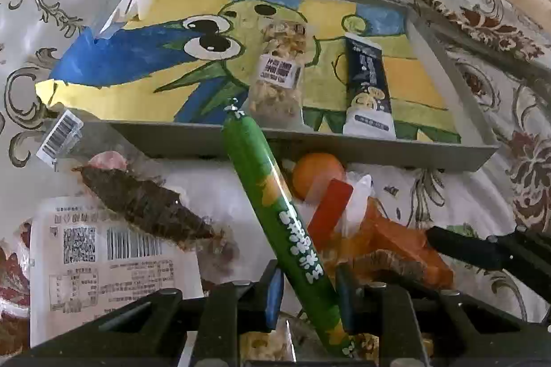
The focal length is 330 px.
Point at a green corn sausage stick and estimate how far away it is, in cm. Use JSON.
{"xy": [281, 227], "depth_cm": 12.2}
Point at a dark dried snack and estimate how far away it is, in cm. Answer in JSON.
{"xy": [145, 204], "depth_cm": 16.4}
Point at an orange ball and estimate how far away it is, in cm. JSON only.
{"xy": [317, 173], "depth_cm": 20.9}
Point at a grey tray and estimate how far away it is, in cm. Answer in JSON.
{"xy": [306, 146], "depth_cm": 21.2}
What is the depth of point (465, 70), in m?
0.339
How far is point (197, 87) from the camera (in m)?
0.252
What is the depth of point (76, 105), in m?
0.188
